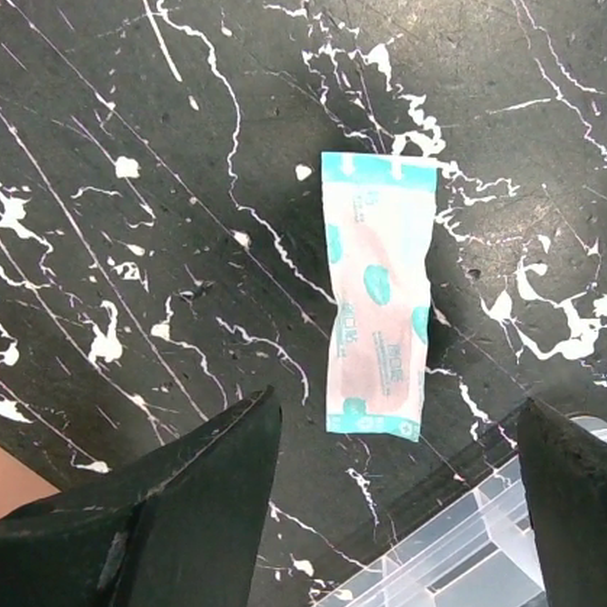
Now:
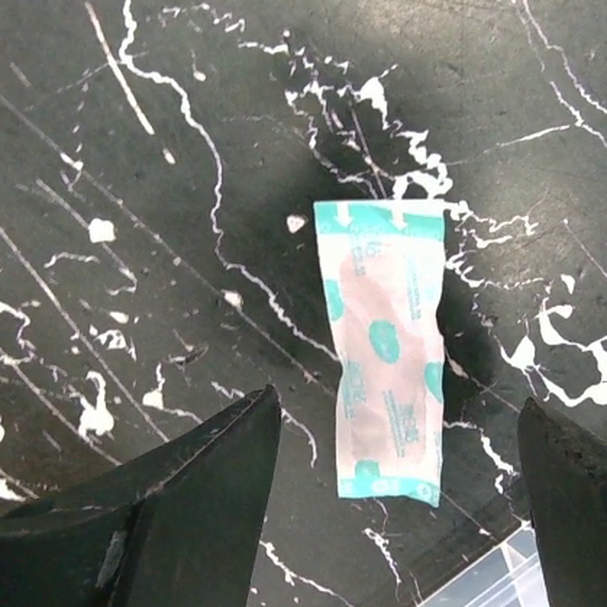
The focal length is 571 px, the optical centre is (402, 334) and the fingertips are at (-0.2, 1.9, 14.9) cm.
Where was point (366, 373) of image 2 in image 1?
[359, 314]
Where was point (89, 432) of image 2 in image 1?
[98, 359]
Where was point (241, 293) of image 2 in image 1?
[249, 234]
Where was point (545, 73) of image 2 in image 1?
[531, 50]
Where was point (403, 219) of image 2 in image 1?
[401, 172]
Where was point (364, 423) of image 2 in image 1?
[354, 362]
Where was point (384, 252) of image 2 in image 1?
[382, 202]
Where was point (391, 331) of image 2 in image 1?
[384, 275]
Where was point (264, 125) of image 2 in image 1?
[281, 80]
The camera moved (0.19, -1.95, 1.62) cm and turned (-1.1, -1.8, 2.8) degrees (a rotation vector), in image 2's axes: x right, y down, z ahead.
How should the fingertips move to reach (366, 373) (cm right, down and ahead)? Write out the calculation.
In image 1: (359, 314)
Lens distortion: small
With the camera's turn undone = (359, 314) rotated by (1.1, 1.8, -2.8) degrees = (376, 305)
Disparity in y = 305 − 373 = -68 px
Pixels from centre = 305 − 334 = -29 px
Depth = (focal length × move down − pixels from centre × move ahead) / disparity = (571 × (-1.95) − (-29) × 1.62) / (-68) = (-1113.45 − (-46.98)) / (-68) = -1066.47 / (-68) = 15.7 cm
Right of the camera = (x − centre x) × depth / focal length = (366 − 402) × 15.7 / 571 = -1.0 cm
Down from the camera = (y − centre y) × depth / focal length = (373 − 334) × 15.7 / 571 = 1.1 cm
From the fingertips = (right, down, depth) − fingertips = (-1.0, 1.1, 15.7) − (-0.2, 1.9, 14.9) = (-0.8, -0.8, 0.8) cm
Between the fingers? maybe
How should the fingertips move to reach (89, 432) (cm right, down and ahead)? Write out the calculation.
In image 1: (98, 359)
Lens distortion: small
With the camera's turn undone = (98, 359) rotated by (1.1, 1.8, -2.8) degrees = (122, 362)
Disparity in y = 362 − 432 = -70 px
Pixels from centre = 362 − 334 = 28 px
Depth = (focal length × move down − pixels from centre × move ahead) / disparity = (571 × (-1.95) − 28 × 1.62) / (-70) = (-1113.45 − 45.36) / (-70) = -1158.81 / (-70) = 16.6 cm
Right of the camera = (x − centre x) × depth / focal length = (89 − 402) × 16.6 / 571 = -9.1 cm
Down from the camera = (y − centre y) × depth / focal length = (432 − 334) × 16.6 / 571 = 2.8 cm
From the fingertips = (right, down, depth) − fingertips = (-9.1, 2.8, 16.6) − (-0.2, 1.9, 14.9) = (-8.9, 0.9, 1.7) cm
Between the fingers? no
